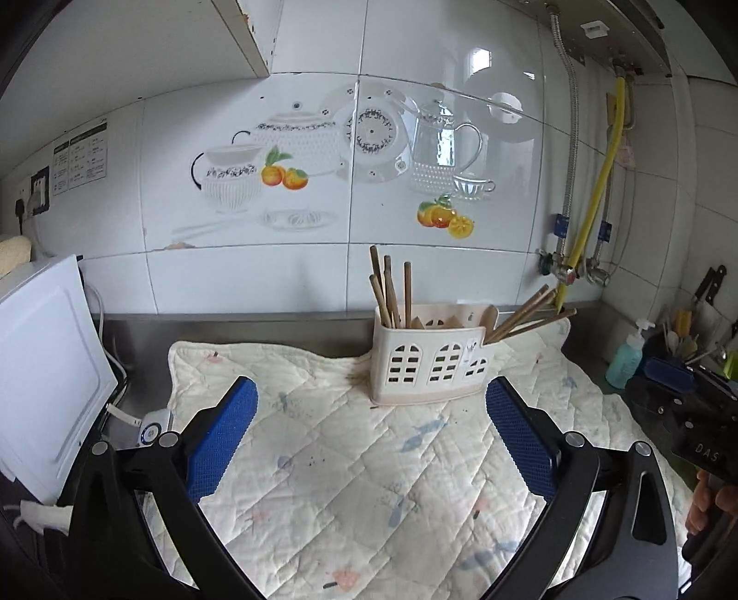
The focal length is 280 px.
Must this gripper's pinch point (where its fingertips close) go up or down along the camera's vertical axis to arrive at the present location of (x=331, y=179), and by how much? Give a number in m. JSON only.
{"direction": "up", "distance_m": 0.196}

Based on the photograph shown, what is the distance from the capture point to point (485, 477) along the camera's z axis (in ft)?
0.944

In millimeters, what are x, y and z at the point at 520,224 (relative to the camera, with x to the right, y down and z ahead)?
(264, -131, 443)

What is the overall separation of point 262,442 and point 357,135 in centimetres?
43.0

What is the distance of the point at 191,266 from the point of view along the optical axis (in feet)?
1.204

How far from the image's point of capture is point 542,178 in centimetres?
41.3

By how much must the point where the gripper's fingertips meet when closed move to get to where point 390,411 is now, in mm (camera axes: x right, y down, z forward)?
(29, 133, 271)

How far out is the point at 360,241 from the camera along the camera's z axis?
0.406m

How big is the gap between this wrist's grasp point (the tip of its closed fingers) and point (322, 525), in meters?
0.232

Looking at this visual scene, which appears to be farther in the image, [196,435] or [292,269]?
[292,269]

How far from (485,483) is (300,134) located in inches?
20.02

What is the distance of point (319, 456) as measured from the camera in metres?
0.314

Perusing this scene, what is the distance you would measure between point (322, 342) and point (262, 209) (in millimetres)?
216

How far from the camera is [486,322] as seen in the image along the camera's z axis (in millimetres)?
432

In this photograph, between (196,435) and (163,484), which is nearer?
(163,484)

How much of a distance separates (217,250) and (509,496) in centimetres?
51.6

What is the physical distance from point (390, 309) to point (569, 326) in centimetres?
46.8

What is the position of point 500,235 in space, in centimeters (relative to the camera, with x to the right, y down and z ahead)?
(22.0, -10.8, 44.5)

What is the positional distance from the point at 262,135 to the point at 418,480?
482mm

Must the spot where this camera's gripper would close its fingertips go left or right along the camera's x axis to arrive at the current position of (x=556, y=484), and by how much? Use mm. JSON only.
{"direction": "right", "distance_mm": 52}

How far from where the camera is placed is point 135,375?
38.7cm

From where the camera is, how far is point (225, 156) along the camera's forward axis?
1.035 feet

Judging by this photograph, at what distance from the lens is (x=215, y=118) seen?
11.32 inches

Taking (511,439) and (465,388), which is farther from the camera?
(465,388)

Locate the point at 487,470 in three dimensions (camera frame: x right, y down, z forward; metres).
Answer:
(0.150, 0.222, 0.297)

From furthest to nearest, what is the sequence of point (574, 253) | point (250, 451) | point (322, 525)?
point (574, 253), point (250, 451), point (322, 525)

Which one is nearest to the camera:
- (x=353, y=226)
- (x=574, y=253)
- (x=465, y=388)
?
(x=353, y=226)
